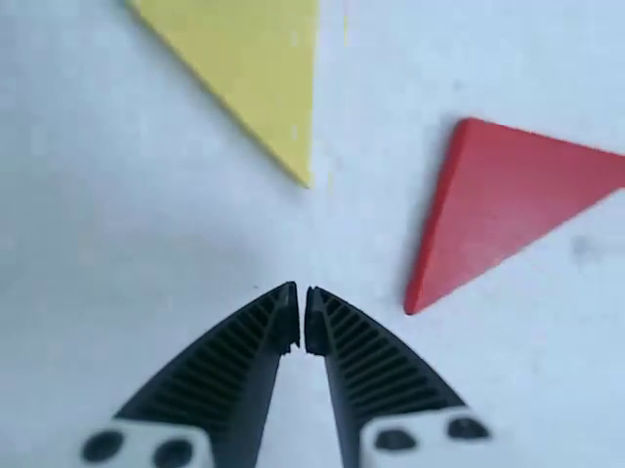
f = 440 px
* **pixel <128, 119> distance from lens:** 14.3 centimeters
* **spatial distance the red triangle near <508, 205> to pixel <200, 399>:** 11.9 centimeters
* **pixel <153, 410> distance from viewpoint:** 8.3 centimeters
* **the red triangle near <508, 205> z distance from camera:** 15.4 centimeters
* **closer to camera (pixel <200, 399> vs pixel <378, 28>):** pixel <200, 399>
